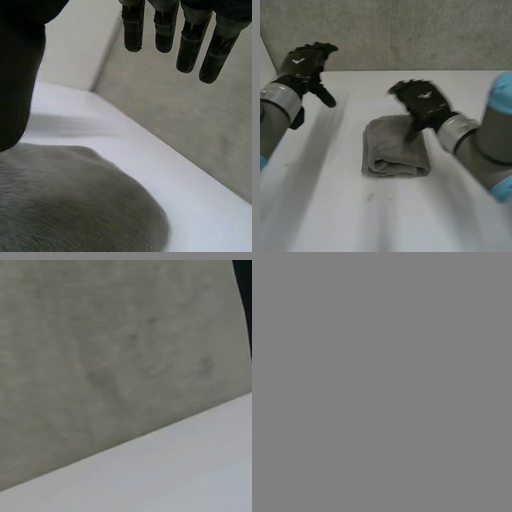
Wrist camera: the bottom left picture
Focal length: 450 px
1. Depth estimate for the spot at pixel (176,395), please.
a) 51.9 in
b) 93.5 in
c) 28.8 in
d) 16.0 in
c
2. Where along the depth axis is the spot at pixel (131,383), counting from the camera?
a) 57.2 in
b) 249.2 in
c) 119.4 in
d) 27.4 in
d
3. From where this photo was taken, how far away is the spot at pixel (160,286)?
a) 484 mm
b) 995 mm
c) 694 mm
c
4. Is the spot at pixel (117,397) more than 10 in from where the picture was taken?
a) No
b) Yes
b
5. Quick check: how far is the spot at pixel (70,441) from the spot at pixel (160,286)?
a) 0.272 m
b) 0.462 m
a
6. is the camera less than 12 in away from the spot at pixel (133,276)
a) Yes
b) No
b
